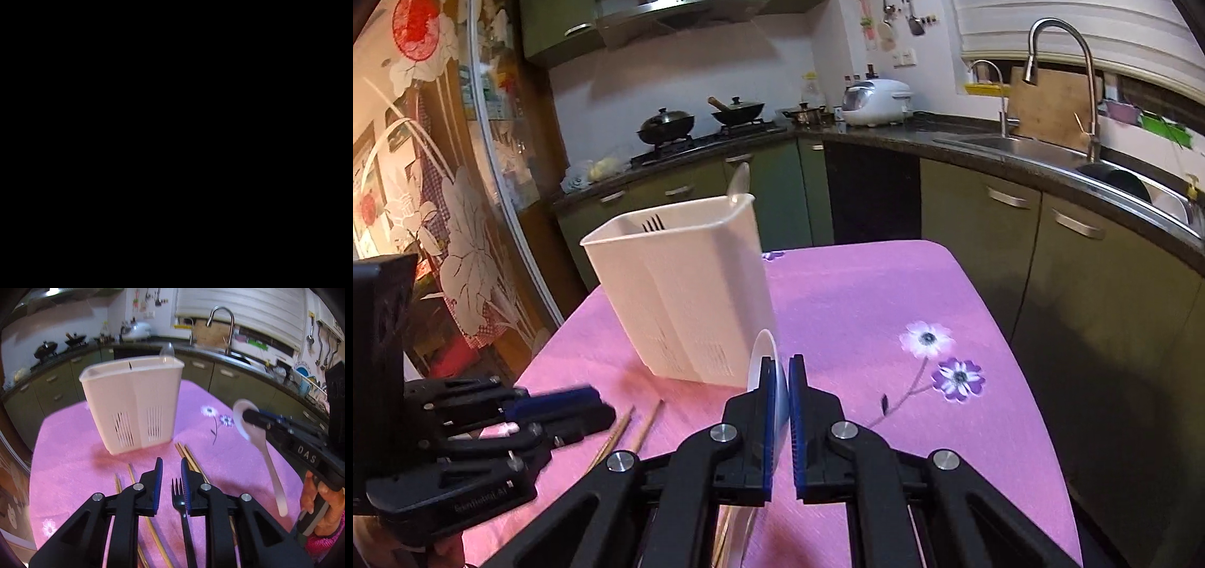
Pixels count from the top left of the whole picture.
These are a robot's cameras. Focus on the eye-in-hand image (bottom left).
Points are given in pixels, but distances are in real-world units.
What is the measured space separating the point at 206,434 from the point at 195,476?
217mm

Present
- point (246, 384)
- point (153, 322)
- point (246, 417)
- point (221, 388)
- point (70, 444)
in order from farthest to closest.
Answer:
point (153, 322) → point (221, 388) → point (246, 384) → point (70, 444) → point (246, 417)

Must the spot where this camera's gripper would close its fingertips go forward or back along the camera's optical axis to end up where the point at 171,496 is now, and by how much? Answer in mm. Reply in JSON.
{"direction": "forward", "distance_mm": 59}

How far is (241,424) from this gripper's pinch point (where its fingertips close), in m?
0.094

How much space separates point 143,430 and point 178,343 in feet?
3.705

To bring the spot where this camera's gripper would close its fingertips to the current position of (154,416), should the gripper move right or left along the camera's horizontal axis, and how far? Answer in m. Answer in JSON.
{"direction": "left", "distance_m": 0.027}

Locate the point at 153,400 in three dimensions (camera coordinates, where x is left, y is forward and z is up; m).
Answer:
(0.026, 0.187, 0.041)

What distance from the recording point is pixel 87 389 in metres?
0.134

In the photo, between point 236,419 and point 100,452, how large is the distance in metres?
0.247

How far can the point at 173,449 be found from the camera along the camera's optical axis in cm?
26.0

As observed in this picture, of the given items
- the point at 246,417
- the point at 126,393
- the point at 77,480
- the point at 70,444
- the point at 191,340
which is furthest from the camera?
the point at 191,340

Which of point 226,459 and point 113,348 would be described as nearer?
point 226,459

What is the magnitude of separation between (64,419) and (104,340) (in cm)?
162.1

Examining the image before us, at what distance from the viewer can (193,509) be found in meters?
0.063

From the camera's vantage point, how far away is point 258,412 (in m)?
0.129

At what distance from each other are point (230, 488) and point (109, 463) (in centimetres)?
22.4

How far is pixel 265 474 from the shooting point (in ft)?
0.722

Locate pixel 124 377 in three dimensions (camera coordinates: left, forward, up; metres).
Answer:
(0.057, 0.145, 0.063)

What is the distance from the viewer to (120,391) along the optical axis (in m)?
0.156

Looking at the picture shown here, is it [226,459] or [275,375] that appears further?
[275,375]

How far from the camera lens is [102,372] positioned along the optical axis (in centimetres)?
17.6

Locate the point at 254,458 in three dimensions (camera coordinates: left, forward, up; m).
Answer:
(-0.188, 0.253, -0.065)

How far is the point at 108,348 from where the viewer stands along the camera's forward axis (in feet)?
3.629

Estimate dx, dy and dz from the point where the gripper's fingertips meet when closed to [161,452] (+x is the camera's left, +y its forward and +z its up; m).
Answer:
(0.019, 0.122, -0.010)

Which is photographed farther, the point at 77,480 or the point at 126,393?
the point at 77,480

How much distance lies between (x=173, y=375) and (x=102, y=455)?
0.645ft

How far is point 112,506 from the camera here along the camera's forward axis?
0.065 metres
